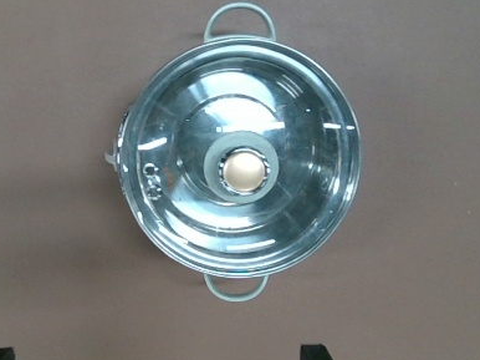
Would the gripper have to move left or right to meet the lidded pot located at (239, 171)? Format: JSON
{"result": "right"}
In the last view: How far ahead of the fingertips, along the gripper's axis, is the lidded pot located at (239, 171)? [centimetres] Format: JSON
{"result_cm": 27.6}
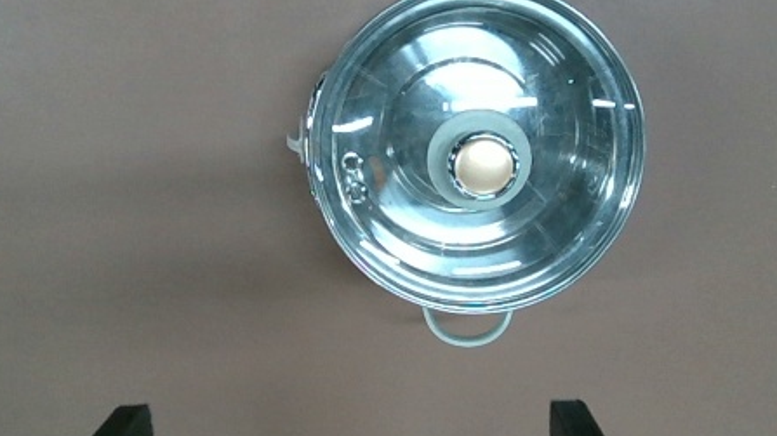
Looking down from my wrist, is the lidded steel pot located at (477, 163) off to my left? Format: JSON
{"result": false}
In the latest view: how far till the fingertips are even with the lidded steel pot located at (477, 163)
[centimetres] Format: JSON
{"result_cm": 27.6}
